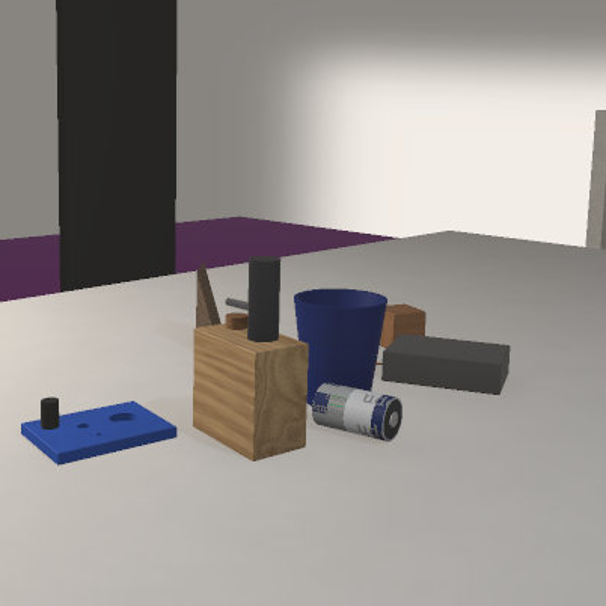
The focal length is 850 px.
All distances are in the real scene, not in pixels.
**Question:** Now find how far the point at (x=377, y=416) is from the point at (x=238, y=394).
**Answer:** 4.0 inches

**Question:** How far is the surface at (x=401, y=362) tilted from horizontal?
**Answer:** 90°

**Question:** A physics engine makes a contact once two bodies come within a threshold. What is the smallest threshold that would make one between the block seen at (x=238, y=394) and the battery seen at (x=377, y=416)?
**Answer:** 0.9 inches

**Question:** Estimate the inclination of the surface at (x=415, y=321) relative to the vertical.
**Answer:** 1°

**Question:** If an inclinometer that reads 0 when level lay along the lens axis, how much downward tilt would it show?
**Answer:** 12°

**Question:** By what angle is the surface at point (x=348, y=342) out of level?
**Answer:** 82°

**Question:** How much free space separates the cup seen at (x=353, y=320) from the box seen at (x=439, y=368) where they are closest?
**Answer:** 1.5 inches

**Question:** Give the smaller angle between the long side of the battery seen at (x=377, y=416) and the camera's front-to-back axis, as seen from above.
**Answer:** 57°

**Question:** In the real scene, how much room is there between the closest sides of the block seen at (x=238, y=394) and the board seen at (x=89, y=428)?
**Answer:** 0.8 inches

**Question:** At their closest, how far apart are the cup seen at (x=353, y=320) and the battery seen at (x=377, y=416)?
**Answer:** 0.6 inches

